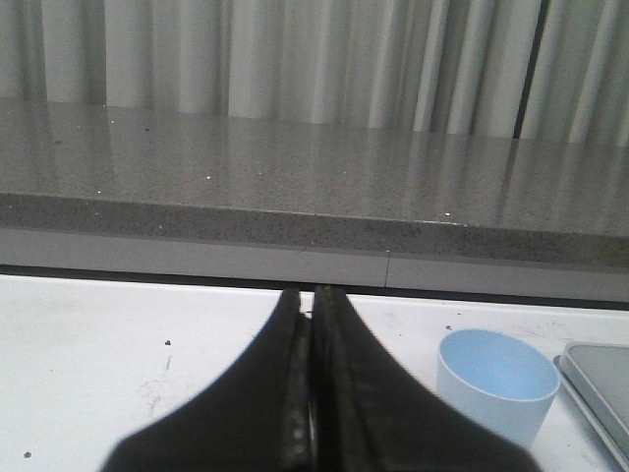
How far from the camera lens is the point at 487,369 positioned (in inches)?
14.07

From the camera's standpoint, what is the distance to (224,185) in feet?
1.97

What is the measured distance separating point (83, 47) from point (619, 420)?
114.4 centimetres

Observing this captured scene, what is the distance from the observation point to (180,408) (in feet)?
0.22

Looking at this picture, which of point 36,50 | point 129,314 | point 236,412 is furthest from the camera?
point 36,50

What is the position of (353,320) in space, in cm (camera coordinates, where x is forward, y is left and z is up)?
(10.2, -0.8, -2.3)

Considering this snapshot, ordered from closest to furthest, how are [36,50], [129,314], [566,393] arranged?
[566,393], [129,314], [36,50]

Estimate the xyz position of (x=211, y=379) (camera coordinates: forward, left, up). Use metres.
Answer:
(0.403, 0.086, -0.137)

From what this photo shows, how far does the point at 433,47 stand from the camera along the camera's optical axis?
3.496 ft

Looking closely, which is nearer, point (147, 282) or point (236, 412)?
point (236, 412)

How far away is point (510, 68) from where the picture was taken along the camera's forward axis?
1.09m

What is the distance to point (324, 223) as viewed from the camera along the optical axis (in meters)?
0.53

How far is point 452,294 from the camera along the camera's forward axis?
570 millimetres

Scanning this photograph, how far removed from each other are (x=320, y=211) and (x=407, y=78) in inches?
27.30

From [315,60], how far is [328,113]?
0.12 metres

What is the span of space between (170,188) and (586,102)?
981mm

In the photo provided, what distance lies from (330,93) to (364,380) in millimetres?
1068

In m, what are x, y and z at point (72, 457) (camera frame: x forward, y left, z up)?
(0.320, 0.160, -0.160)

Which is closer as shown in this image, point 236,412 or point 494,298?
point 236,412

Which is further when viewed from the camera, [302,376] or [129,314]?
[129,314]

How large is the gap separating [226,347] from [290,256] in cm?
13.8

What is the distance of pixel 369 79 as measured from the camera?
3.608ft

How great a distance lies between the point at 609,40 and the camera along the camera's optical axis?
1074mm
